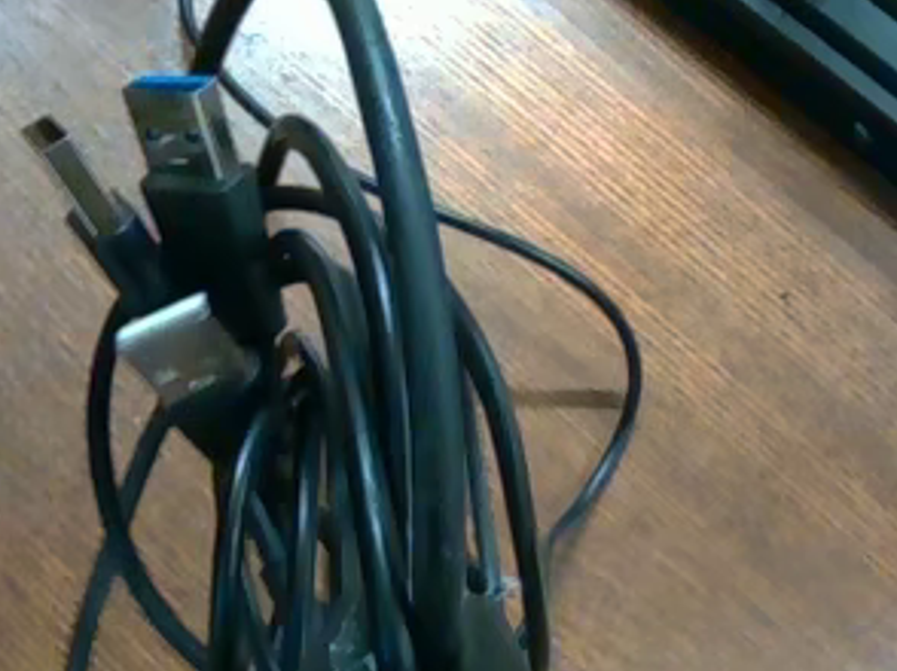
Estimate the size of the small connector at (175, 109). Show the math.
True span ≈ 1.2 cm
Endpoints: (167, 76), (192, 170)
Span in the image = √((192 - 167)² + (170 - 76)²) = 97 px
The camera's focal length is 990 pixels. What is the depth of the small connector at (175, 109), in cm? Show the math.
Depth = focal length × true span / span in the image = 990 × 1.2 / 97 = 12.2 cm
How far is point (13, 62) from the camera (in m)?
0.258
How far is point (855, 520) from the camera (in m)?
0.251
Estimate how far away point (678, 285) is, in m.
0.264
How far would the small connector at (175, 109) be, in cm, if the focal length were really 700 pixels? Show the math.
Depth = focal length × true span / span in the image = 700 × 1.2 / 97 = 8.7 cm
